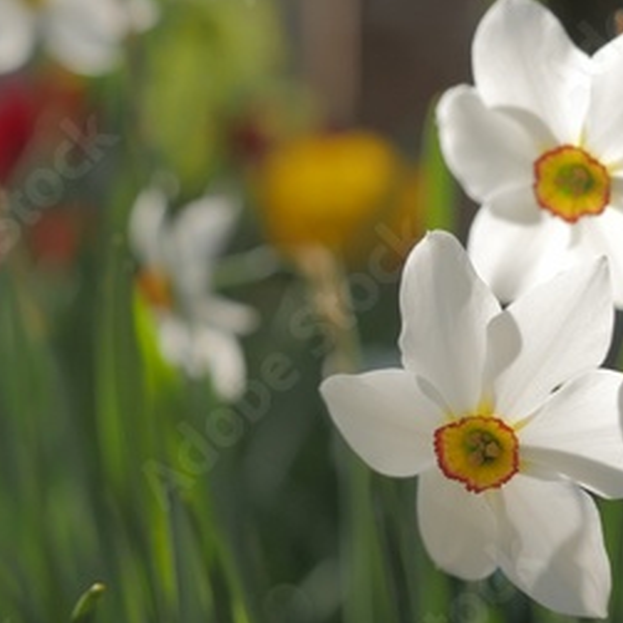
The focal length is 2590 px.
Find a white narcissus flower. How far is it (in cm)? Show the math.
Location: (515, 425)
Endpoints: (405, 266), (609, 589)
Size in the image = sqrt((609 - 405)^2 + (589 - 266)^2) = 382 px
Physical size ≈ 6.6 cm
Depth = focal length * physical size / size in the image = 2590 * 6.6 / 382 = 44.7 cm
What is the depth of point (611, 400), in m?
0.44
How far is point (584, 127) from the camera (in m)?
0.47
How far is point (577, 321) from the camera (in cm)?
44.0
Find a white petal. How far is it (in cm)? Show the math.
Location: (445, 321)
Endpoints: (433, 232), (457, 413)
Size in the image = sqrt((457 - 433)^2 + (413 - 232)^2) = 183 px
Physical size ≈ 3.1 cm
Depth = focal length * physical size / size in the image = 2590 * 3.1 / 183 = 43.9 cm
